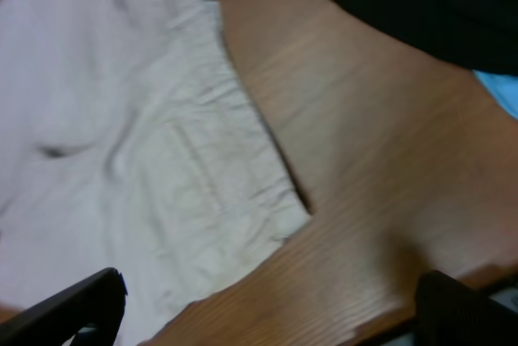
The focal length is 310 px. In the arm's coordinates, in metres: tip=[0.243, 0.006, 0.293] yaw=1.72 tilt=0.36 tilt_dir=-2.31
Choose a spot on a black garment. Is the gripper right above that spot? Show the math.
Black garment: at (512, 37)
Spot straight below the gripper: (328, 165)
Error right in the image ~ 0.178 m
Error up in the image ~ 0.136 m
Image right, in the arm's axes = (cos(yaw), sin(yaw)) = (cos(1.72), sin(1.72)) = (-0.149, 0.989)
Image up, in the arm's axes = (-sin(yaw), cos(yaw)) = (-0.989, -0.149)
Move = error right * image right + error up * image up = 0.178 * (-0.149, 0.989) + 0.136 * (-0.989, -0.149) = (-0.161, 0.156) m
New position = tip + move = (0.243, 0.006) + (-0.161, 0.156) = (0.082, 0.162) m
Distance to move = sqrt((-0.161)**2 + 0.156**2) = 0.224 m
Lined up (within 0.02 m)? 0.224 >= 0.02, so no
